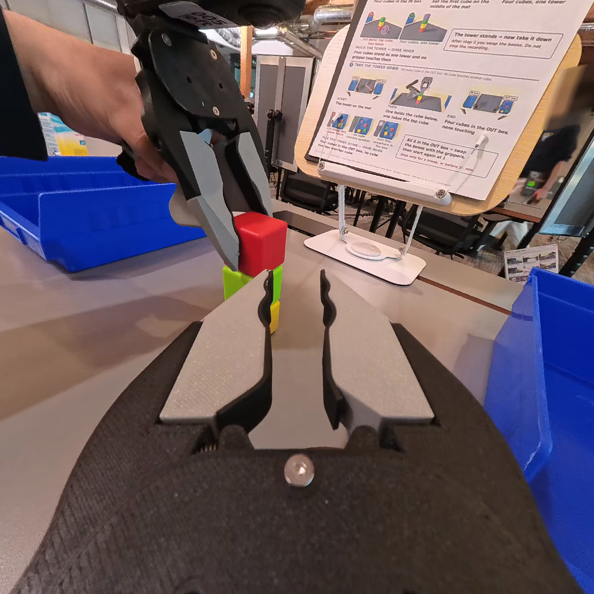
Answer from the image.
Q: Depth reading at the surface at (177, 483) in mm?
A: 48 mm
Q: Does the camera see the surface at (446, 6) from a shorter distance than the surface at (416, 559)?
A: No
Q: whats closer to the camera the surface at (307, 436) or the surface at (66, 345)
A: The surface at (307, 436)
